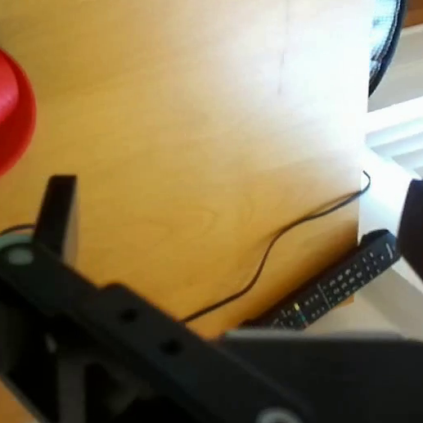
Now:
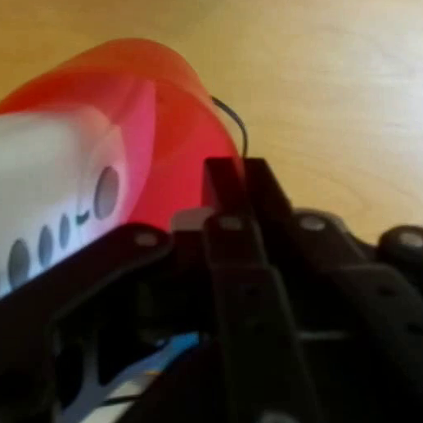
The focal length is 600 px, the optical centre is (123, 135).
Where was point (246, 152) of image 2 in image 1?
[73, 235]
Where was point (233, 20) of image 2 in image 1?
[19, 166]
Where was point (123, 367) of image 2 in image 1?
on the gripper
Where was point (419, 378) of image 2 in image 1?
on the gripper
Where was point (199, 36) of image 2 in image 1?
[2, 185]
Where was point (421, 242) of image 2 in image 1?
on the gripper
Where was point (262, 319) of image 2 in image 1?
on the gripper
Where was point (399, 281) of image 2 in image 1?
on the gripper
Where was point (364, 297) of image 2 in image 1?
on the gripper
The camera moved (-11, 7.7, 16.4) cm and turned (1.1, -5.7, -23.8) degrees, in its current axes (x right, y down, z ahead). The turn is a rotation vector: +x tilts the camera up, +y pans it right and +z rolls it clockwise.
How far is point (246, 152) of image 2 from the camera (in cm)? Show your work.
Same point in image 1: (73, 235)
Lens distortion: small
With the camera's turn undone = (73, 235) rotated by (-1.1, 5.7, 23.8) degrees = (93, 229)
Disparity in x = 93 - 246 = -153 px
Pixels from centre = 93 - 123 = -30 px
Depth = (focal length * move right - pixels from centre * move ahead) / disparity = (600 * (-11) - (-30) * 16.4) / (-153) = (-6600 - (-492)) / (-153) = -6108 / (-153) = 39.9 cm
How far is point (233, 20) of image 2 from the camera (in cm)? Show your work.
Same point in image 1: (19, 166)
Lens distortion: small
With the camera's turn undone = (19, 166) rotated by (-1.1, 5.7, 23.8) degrees = (72, 145)
Disparity in x = 72 - 233 = -161 px
Pixels from centre = 72 - 123 = -51 px
Depth = (focal length * move right - pixels from centre * move ahead) / disparity = (600 * (-11) - (-51) * 16.4) / (-161) = (-6600 - (-836.4)) / (-161) = -5763.6 / (-161) = 35.8 cm
